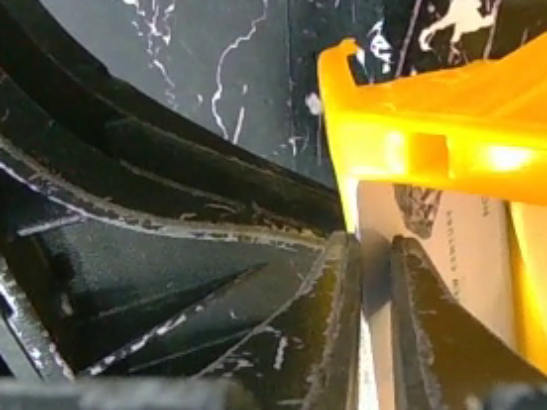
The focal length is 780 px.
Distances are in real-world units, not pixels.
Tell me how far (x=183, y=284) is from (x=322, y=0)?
8.3 cm

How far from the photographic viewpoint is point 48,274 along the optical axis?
0.17m

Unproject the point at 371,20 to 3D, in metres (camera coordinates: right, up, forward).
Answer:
(0.025, 0.048, 0.198)

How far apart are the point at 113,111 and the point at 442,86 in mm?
86

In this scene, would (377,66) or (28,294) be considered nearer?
(28,294)

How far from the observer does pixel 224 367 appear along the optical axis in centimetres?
9.0

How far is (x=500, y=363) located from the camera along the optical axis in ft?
0.27

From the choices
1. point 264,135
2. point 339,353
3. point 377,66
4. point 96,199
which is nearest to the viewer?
point 339,353

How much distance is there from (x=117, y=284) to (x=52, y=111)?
1.62 inches

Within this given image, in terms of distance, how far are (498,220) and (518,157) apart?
0.241 ft

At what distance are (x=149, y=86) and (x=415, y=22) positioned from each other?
0.11 metres

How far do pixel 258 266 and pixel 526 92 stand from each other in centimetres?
8.4

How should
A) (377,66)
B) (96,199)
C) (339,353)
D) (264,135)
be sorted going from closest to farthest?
(339,353) < (96,199) < (377,66) < (264,135)

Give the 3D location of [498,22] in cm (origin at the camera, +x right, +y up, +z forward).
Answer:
(5.3, 4.3, 17.5)

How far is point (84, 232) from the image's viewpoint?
0.553ft

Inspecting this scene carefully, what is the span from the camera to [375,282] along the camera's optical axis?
0.13m

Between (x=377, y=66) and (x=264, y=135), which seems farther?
(x=264, y=135)

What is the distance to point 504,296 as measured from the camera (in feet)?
0.59

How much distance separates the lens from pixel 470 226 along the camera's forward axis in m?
0.16

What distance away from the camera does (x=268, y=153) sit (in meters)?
0.24

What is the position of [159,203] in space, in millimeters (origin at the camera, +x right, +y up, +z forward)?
(-23, 1, 167)

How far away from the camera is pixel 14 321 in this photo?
160 millimetres
